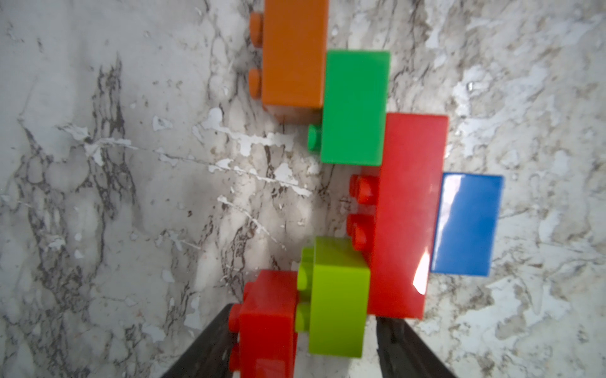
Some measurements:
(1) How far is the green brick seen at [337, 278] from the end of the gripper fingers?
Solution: I'd put it at 3.8 cm.
